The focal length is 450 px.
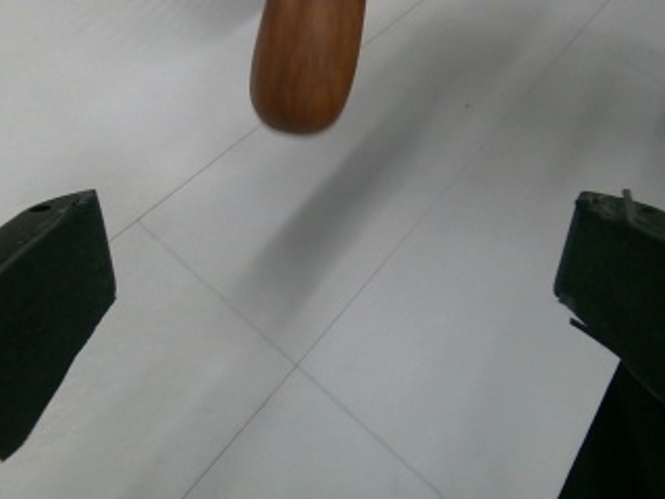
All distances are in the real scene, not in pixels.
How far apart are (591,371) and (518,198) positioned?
90 millimetres

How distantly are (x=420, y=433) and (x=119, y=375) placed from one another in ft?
0.39

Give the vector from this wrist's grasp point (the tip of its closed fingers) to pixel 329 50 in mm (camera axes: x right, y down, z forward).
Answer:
(1, -51, 18)

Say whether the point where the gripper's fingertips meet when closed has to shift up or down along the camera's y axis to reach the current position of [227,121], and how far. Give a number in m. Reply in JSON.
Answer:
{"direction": "up", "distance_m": 0.060}

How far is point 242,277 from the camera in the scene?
191 mm

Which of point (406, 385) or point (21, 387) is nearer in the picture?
point (21, 387)

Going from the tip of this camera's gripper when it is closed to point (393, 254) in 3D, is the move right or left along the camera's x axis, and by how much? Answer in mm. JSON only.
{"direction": "right", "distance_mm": 30}

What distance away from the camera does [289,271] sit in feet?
0.65

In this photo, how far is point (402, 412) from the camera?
18.0 centimetres

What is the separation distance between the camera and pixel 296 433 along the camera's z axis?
16.8 centimetres

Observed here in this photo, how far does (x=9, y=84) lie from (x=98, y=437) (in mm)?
173

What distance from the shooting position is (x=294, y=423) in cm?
17.0

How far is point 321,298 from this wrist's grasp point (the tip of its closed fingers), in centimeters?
9.0

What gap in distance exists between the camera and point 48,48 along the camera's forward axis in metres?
0.22

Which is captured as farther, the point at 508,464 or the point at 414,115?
the point at 414,115

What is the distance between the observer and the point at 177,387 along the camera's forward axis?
0.17 m

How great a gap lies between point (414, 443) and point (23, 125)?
221mm

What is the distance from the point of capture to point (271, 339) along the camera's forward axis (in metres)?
0.18

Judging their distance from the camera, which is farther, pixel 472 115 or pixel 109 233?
pixel 472 115

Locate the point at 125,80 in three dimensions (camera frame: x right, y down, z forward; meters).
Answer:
(-0.105, -0.086, 0.223)

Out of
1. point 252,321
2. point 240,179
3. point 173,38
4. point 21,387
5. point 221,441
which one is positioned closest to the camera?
point 21,387

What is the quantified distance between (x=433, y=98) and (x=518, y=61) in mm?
76

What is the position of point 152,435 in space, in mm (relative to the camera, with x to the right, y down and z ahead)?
(-65, 67, 157)

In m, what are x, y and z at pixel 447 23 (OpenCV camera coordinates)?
(0.074, -0.145, 0.294)

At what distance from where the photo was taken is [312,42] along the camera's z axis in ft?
0.41

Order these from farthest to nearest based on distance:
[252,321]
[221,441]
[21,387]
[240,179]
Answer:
[240,179] > [252,321] > [221,441] > [21,387]
